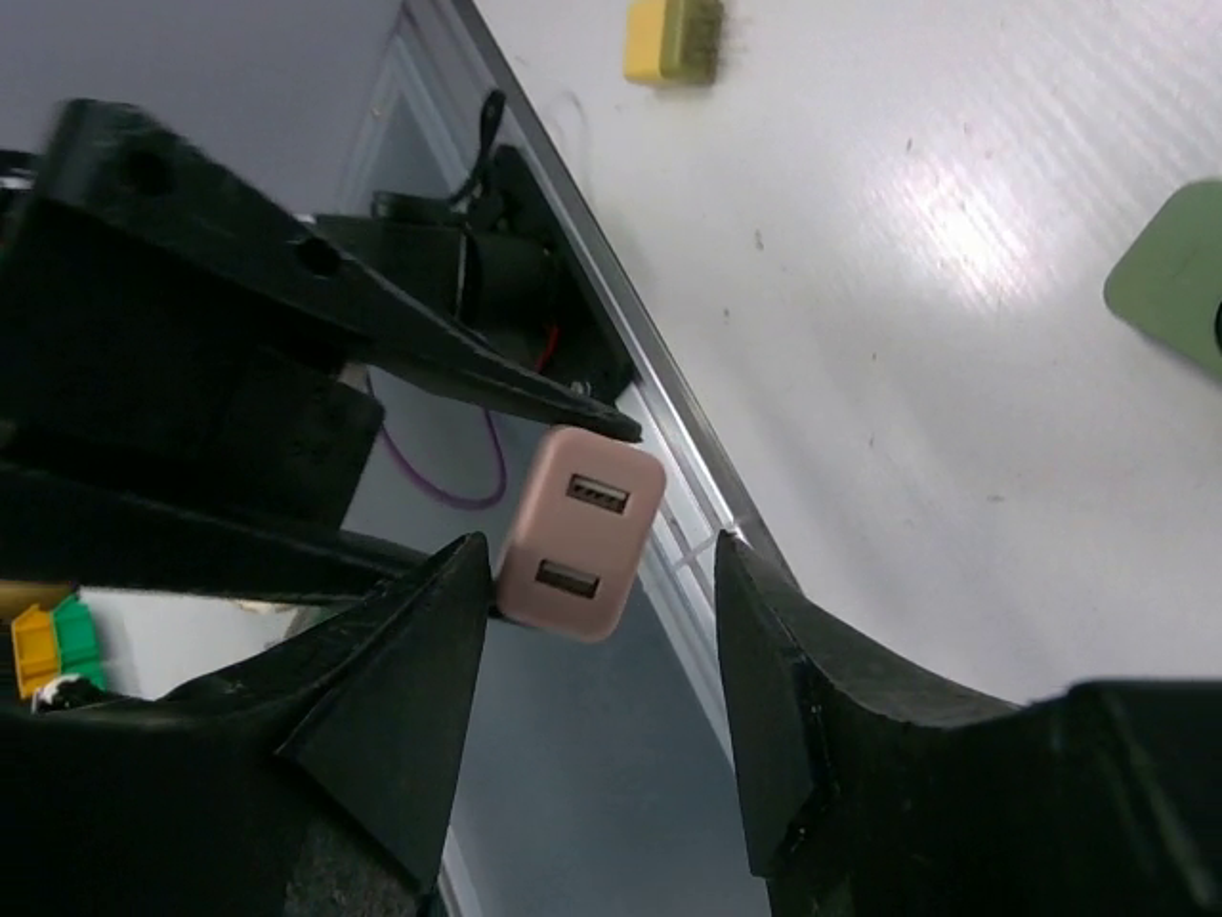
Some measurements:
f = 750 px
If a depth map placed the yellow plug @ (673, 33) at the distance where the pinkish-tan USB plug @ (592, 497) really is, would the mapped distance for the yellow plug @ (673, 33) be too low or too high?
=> too low
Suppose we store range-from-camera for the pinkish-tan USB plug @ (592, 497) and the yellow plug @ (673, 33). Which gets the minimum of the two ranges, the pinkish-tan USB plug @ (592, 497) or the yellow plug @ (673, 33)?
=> the pinkish-tan USB plug
